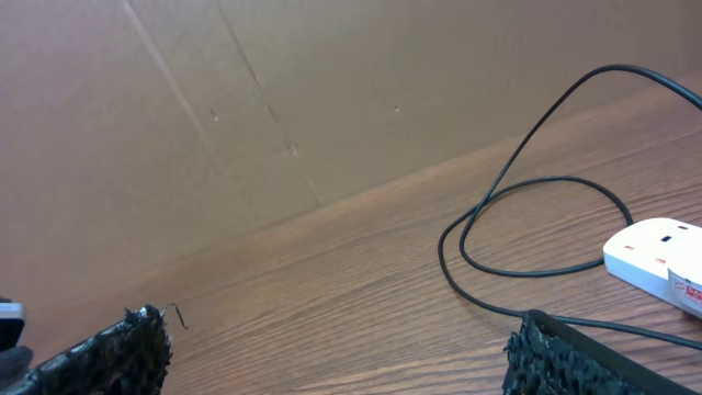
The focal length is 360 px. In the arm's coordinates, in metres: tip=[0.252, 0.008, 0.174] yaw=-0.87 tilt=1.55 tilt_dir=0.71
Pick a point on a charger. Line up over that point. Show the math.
Charger: pixel (652, 251)
Going straight down, the gripper lands: below the picture
Error right in the picture ≈ 0.177 m
Error up in the picture ≈ 0.151 m
Picture right, in the arm's axes = (cos(yaw), sin(yaw)) = (cos(-0.87), sin(-0.87)) = (0.645, -0.764)
Picture up, in the arm's axes = (-sin(yaw), cos(yaw)) = (0.764, 0.645)
Move = error right × picture right + error up × picture up = 0.177 × (0.645, -0.764) + 0.151 × (0.764, 0.645) = (0.230, -0.038) m
Target = tip + move = (0.252, 0.008) + (0.230, -0.038) = (0.482, -0.030) m
Distance to move = √(0.230² + (-0.038)²) = 0.233 m
Already lined up (within 0.02 m)? 0.233 ≥ 0.02, so no
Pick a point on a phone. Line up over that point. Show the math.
Phone: pixel (15, 307)
Going straight down, the gripper lands: below the picture
Error right in the picture ≈ -0.319 m
Error up in the picture ≈ 0.159 m
Picture right, in the arm's axes = (cos(yaw), sin(yaw)) = (cos(-0.87), sin(-0.87)) = (0.645, -0.764)
Picture up, in the arm's axes = (-sin(yaw), cos(yaw)) = (0.764, 0.645)
Move = error right × picture right + error up × picture up = -0.319 × (0.645, -0.764) + 0.159 × (0.764, 0.645) = (-0.084, 0.346) m
Target = tip + move = (0.252, 0.008) + (-0.084, 0.346) = (0.168, 0.354) m
Distance to move = √((-0.084)² + 0.346²) = 0.356 m
Already lined up (within 0.02 m)? 0.356 ≥ 0.02, so no
